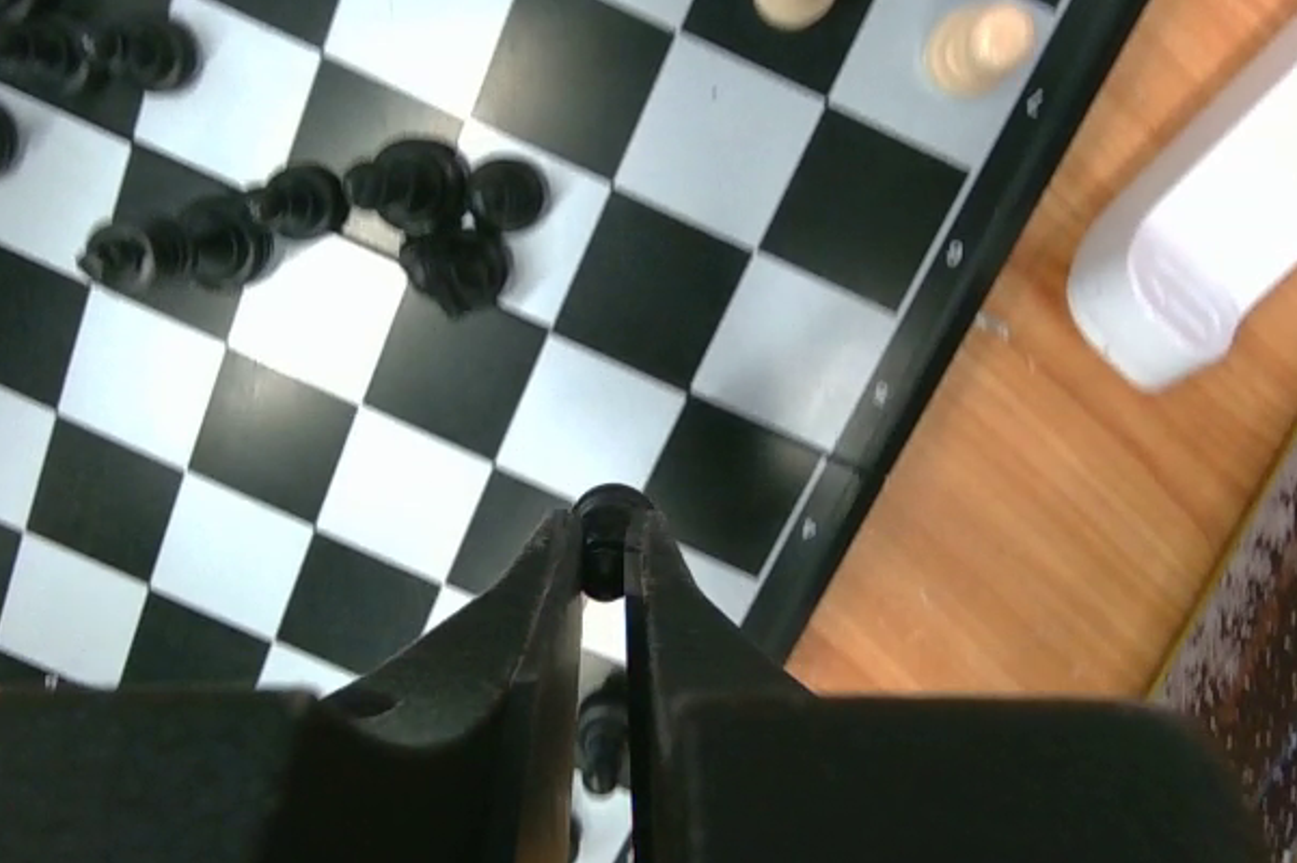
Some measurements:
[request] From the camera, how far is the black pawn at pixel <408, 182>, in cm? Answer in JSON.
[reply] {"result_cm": 18.2}
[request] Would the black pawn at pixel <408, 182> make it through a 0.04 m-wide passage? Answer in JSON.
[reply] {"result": true}
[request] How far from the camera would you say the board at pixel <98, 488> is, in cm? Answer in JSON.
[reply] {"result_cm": 21.0}
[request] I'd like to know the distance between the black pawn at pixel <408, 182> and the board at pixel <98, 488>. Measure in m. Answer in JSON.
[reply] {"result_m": 0.104}
